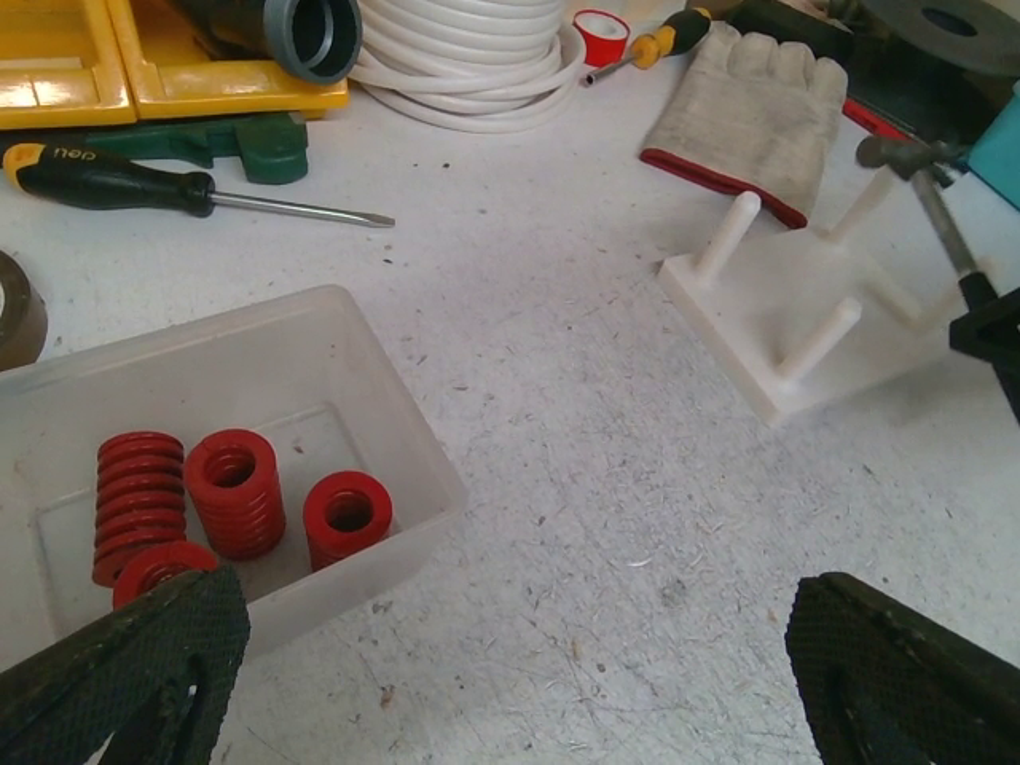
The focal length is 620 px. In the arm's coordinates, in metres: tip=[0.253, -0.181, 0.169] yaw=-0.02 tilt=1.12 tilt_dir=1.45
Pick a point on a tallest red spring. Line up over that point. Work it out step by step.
Tallest red spring: pixel (139, 502)
Spot straight below the gripper: (437, 756)
Error right in the image ≈ -0.115 m
Error up in the image ≈ 0.072 m
Image right, in the arm's axes = (cos(yaw), sin(yaw)) = (cos(-0.02), sin(-0.02)) = (1.000, -0.020)
Image up, in the arm's axes = (-sin(yaw), cos(yaw)) = (0.020, 1.000)
Move = error right × image right + error up × image up = -0.115 × (1.000, -0.020) + 0.072 × (0.020, 1.000) = (-0.114, 0.074) m
Target = tip + move = (0.253, -0.181) + (-0.114, 0.074) = (0.139, -0.107) m
Distance to move = √((-0.114)² + 0.074²) = 0.136 m
Lined up before the move (within 0.02 m)? 0.136 ≥ 0.02, so no
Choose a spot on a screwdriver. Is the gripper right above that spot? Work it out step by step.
Screwdriver: pixel (192, 192)
Spot straight below the gripper: (437, 756)
Error right in the image ≈ -0.155 m
Error up in the image ≈ 0.254 m
Image right, in the arm's axes = (cos(yaw), sin(yaw)) = (cos(-0.02), sin(-0.02)) = (1.000, -0.020)
Image up, in the arm's axes = (-sin(yaw), cos(yaw)) = (0.020, 1.000)
Move = error right × image right + error up × image up = -0.155 × (1.000, -0.020) + 0.254 × (0.020, 1.000) = (-0.150, 0.257) m
Target = tip + move = (0.253, -0.181) + (-0.150, 0.257) = (0.103, 0.076) m
Distance to move = √((-0.150)² + 0.257²) = 0.298 m
Lined up (within 0.02 m)? 0.298 ≥ 0.02, so no
